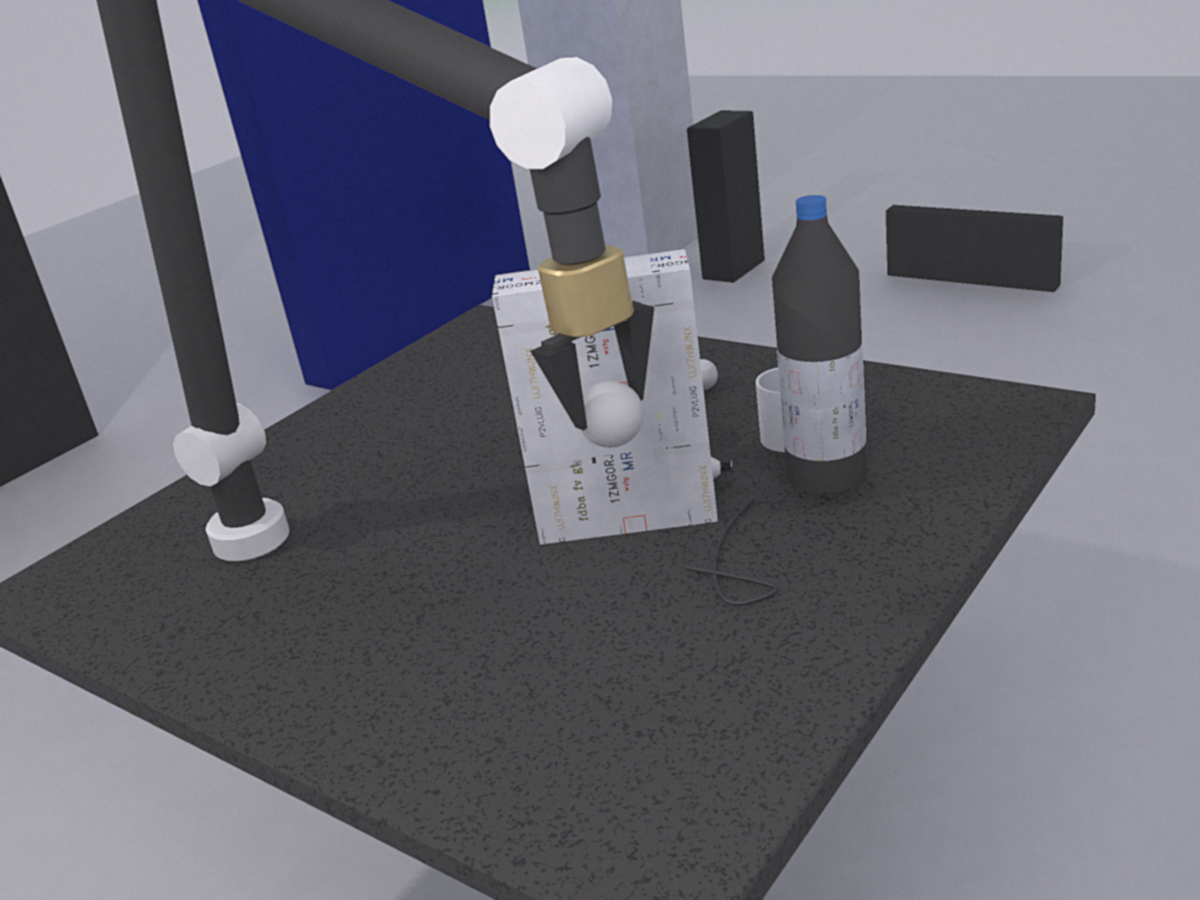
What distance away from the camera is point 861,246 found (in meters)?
3.736

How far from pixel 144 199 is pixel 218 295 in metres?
3.187

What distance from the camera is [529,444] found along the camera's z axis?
1.229m

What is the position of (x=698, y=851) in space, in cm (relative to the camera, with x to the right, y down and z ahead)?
(7.2, 29.4, 88.5)

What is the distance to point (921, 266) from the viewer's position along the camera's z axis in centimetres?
341.5

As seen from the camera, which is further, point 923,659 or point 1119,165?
point 1119,165

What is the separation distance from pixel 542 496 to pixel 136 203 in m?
4.892

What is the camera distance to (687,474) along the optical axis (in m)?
1.249

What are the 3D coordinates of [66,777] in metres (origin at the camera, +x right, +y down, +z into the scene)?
(-0.900, 0.553, 2.037)

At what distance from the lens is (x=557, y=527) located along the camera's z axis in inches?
50.23

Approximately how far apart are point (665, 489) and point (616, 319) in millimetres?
329

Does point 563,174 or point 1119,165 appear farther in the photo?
point 1119,165

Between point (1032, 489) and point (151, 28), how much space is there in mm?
964

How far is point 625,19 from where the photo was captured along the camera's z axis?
3.492 meters

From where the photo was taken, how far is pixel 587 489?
4.117 feet

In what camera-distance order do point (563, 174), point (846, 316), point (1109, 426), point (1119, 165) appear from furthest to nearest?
point (1119, 165)
point (1109, 426)
point (846, 316)
point (563, 174)

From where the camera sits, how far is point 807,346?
122.0 cm
